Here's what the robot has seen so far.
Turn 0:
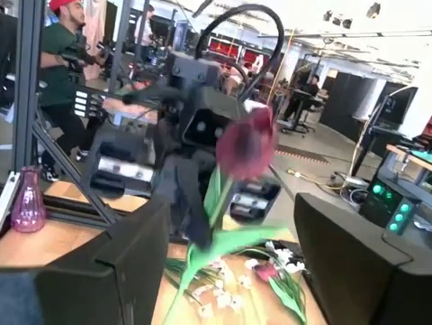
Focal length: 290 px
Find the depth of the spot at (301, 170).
439.0 centimeters.
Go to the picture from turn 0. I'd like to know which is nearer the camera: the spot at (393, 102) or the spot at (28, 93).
The spot at (28, 93).
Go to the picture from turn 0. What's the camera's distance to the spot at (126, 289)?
6.2 centimeters.
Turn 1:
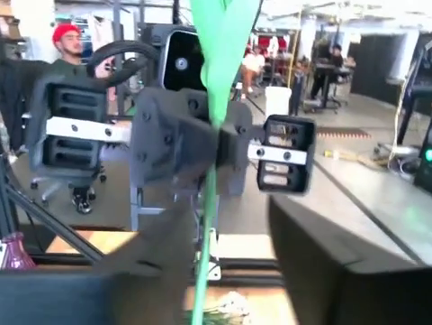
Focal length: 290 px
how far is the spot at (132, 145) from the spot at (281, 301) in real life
57.9 centimeters.
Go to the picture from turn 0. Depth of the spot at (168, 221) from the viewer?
10.7 centimeters.
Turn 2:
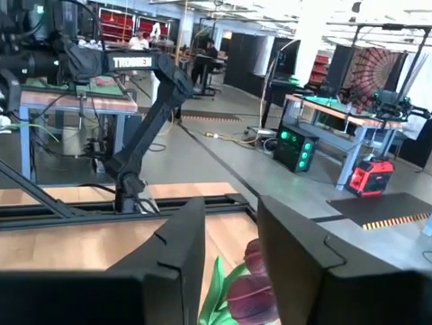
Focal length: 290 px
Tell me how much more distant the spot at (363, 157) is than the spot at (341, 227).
76.9 centimeters.
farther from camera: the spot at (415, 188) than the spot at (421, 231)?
Yes.
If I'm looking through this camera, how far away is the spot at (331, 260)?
6.2 centimeters.
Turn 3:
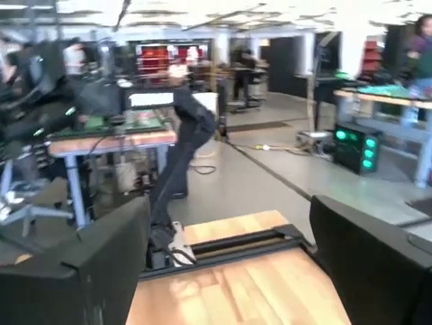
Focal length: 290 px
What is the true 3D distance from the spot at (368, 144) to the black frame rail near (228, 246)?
298.3 centimeters.
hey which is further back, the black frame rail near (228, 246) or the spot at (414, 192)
The spot at (414, 192).
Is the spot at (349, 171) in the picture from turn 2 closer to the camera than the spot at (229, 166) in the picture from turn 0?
No.
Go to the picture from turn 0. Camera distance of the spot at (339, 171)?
469.5 centimeters.
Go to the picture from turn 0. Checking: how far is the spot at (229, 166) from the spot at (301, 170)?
439.6 centimeters.
